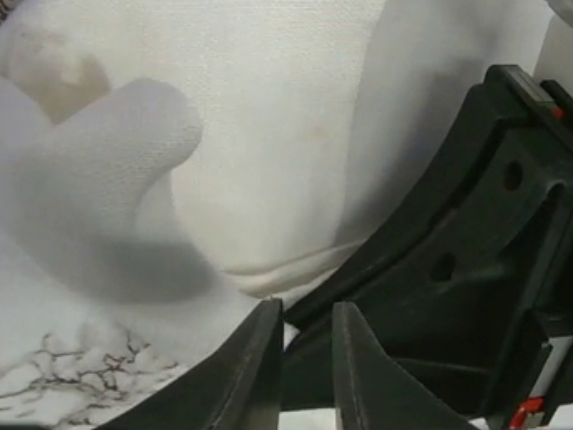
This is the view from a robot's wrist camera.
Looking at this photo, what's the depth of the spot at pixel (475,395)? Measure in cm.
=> 20 centimeters.
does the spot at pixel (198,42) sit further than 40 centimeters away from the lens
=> No.
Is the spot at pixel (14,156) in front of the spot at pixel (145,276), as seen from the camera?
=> Yes.
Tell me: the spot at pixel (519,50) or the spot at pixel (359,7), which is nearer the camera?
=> The spot at pixel (359,7).
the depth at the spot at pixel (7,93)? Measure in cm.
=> 14 centimeters.
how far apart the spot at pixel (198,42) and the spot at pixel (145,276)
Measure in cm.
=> 6 centimeters.
